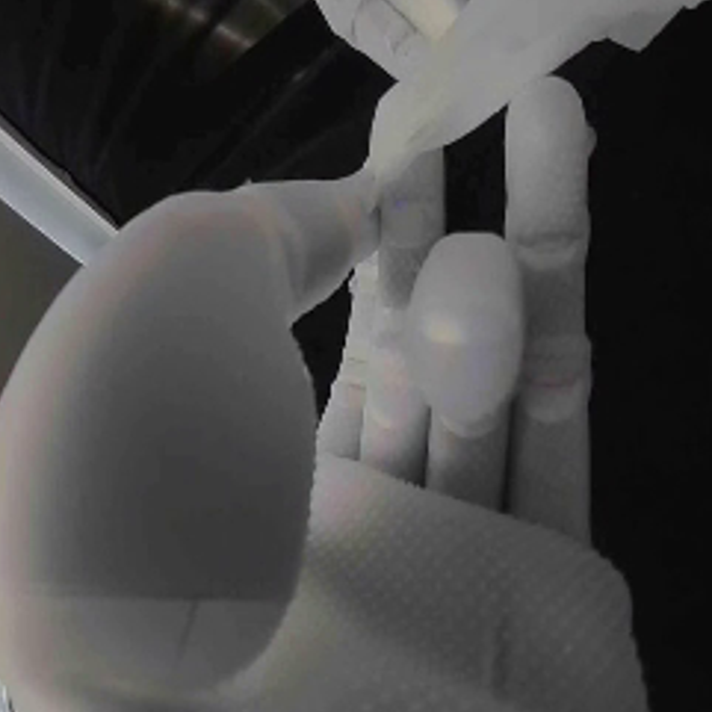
what is distance of point (107,158) to the camera
In m, please. Answer in a sentence.
The camera is 1.160 metres from point (107,158).
how far away is point (90,202) from the camera in this shot
In m, please. Answer in a sentence.
The camera is 1.233 metres from point (90,202).
Is point (116,202) less than 0.9 metres out from the lens?
Nope
Guess how far point (22,140) is from the lens. In m, please. Tell me briefly.
Roughly 1.000 metres.
